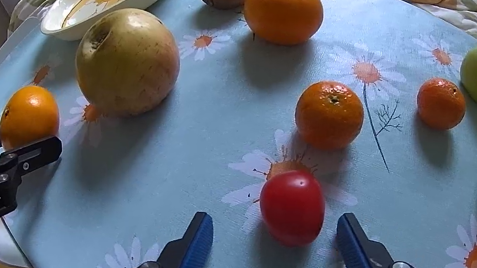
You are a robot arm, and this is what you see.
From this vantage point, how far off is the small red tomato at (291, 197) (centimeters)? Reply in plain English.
That's 10.7 centimeters.

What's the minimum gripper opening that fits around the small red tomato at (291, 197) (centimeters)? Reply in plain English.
Somewhere near 2.9 centimeters.

